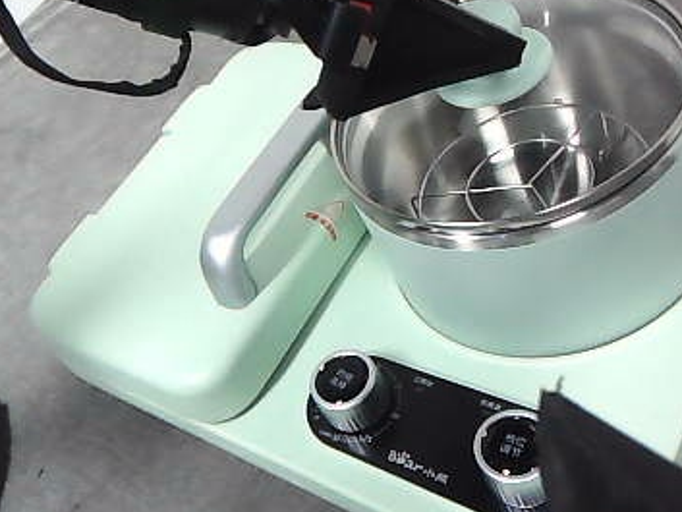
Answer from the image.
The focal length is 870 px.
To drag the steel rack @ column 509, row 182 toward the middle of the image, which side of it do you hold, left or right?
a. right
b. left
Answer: b.
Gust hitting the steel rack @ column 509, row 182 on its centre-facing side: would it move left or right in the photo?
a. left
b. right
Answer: b.
